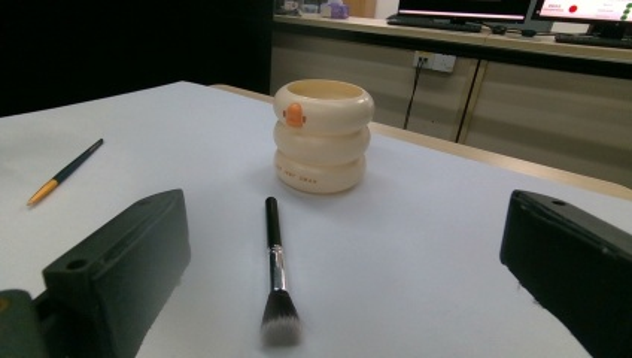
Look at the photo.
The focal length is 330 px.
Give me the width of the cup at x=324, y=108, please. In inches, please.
4 in
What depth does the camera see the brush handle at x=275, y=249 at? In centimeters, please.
25 cm
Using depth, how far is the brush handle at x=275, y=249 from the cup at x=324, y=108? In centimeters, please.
13 cm
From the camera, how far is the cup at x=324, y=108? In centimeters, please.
29 cm
